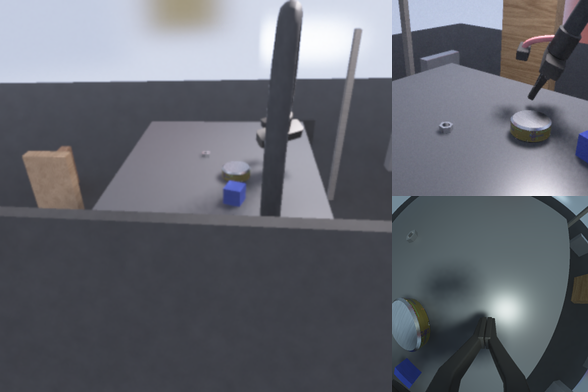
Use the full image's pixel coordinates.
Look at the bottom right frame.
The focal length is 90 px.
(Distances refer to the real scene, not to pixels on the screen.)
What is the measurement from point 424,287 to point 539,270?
0.642ft

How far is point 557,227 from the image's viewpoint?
15.5 centimetres

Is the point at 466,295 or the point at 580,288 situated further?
the point at 580,288

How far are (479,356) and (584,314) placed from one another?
6.773 ft

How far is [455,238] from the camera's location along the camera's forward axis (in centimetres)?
13.2

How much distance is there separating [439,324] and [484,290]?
8.9cm

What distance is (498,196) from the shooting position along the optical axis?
14.9cm

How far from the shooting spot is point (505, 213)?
0.14 metres

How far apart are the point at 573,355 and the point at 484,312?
2.24 m

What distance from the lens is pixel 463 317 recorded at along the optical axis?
0.12m

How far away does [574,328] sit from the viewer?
1.00 m

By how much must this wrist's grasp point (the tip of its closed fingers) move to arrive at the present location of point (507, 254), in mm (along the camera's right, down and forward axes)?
(31, -97, 33)

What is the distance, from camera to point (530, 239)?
0.14 m

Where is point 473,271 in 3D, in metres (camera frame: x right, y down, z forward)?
(-0.026, -0.033, 0.130)

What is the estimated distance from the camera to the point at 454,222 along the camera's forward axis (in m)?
0.13

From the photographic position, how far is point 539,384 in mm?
886

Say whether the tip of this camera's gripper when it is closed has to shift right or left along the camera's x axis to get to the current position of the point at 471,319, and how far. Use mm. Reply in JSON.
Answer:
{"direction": "left", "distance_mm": 24}

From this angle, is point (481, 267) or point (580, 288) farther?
point (580, 288)

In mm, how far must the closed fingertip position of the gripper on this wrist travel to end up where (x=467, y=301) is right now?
44

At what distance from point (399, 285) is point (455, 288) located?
0.433ft

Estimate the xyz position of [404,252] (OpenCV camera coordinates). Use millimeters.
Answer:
(-191, -89, 123)

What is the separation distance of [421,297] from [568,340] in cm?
182.8

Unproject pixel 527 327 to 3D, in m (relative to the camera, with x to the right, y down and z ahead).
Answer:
(0.059, 0.053, 0.130)
